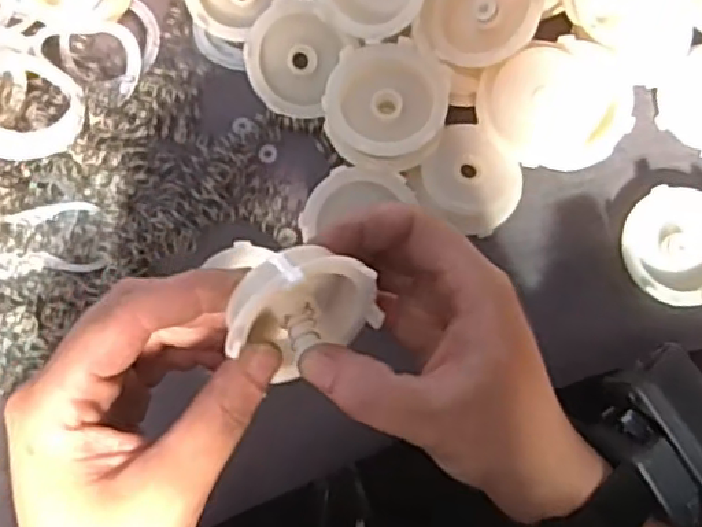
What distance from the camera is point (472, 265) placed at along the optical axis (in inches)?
10.31

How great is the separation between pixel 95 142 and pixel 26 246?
5.7cm

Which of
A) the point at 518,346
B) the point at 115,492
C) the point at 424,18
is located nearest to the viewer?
the point at 115,492

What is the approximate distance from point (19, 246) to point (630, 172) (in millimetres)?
291

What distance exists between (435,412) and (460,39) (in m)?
0.189

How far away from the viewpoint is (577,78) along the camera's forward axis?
0.353m

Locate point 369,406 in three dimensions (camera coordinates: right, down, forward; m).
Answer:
(0.006, 0.045, 0.243)

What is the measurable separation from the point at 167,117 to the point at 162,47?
0.041 metres

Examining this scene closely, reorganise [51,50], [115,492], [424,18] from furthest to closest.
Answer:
[51,50] → [424,18] → [115,492]

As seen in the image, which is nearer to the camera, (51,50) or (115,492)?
(115,492)

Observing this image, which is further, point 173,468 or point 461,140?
point 461,140

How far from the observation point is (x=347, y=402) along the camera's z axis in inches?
9.63

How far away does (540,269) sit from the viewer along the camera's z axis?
1.206 feet

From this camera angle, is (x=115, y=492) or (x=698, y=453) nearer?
(x=115, y=492)

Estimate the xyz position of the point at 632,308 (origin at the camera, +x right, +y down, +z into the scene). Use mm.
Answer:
(132, 21, 361)

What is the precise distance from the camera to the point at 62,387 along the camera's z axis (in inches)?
9.13

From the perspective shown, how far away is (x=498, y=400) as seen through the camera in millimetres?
255

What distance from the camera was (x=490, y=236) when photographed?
1.223ft

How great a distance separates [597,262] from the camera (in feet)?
1.202

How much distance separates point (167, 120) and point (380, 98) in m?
0.105

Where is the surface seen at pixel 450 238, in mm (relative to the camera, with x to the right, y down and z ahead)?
(34, -9, 263)

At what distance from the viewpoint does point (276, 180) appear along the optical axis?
38.1 cm
